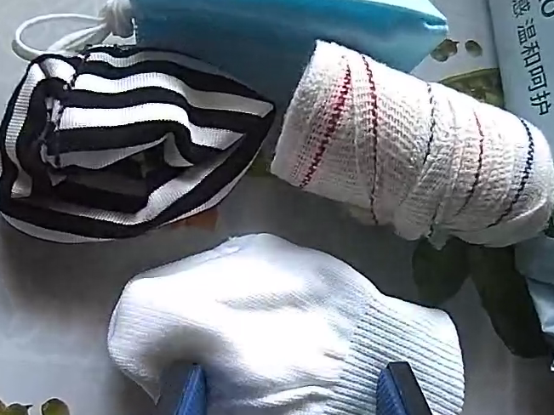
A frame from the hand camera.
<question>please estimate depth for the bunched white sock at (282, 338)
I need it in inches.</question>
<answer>4.7 inches</answer>
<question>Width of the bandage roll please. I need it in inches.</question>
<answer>1.6 inches</answer>
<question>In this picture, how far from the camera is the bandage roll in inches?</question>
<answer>4.8 inches</answer>
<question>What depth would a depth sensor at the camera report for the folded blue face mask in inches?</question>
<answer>4.8 inches</answer>
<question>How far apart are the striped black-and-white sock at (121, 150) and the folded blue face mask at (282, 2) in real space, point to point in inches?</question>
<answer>2.2 inches</answer>
